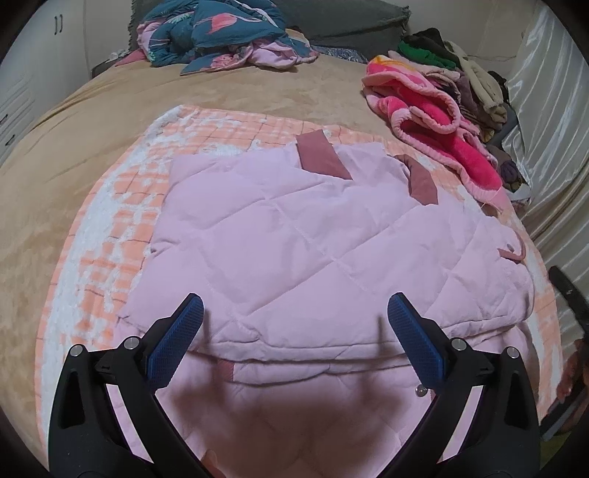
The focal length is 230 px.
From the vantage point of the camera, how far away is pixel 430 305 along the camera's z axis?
0.15 metres

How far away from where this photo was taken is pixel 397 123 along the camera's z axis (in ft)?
1.58

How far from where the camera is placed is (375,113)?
0.57 m

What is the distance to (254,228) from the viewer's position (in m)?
0.17

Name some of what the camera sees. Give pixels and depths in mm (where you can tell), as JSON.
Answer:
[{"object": "pale pink quilted jacket", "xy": [295, 235], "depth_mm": 169}, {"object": "tan bedspread", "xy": [110, 107]}]

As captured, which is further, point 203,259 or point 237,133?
point 237,133

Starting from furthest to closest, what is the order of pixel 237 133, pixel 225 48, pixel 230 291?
pixel 225 48 → pixel 237 133 → pixel 230 291

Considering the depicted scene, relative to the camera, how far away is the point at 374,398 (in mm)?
144

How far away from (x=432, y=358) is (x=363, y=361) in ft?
0.33

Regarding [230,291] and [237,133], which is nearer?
[230,291]

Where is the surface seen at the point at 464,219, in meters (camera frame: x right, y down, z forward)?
(0.205, -0.018, 0.217)

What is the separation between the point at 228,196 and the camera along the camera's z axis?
0.18 meters

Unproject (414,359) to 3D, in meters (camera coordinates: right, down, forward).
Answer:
(0.050, 0.052, 0.074)

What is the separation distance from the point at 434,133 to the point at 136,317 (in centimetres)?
70.8

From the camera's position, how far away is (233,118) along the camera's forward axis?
0.40 m

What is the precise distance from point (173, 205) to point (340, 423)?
0.741 feet

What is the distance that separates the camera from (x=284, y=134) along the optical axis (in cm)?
39.0

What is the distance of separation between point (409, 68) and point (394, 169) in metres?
0.55
